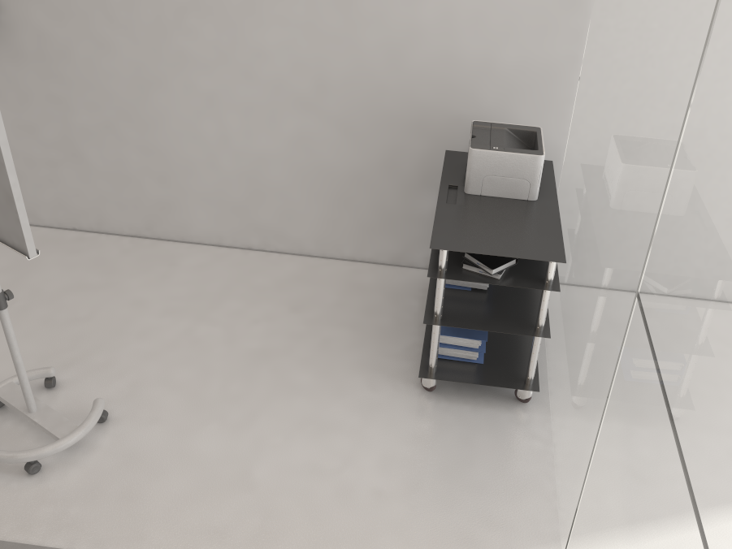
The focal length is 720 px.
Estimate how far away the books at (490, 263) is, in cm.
314.6
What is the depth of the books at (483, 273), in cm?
316.6
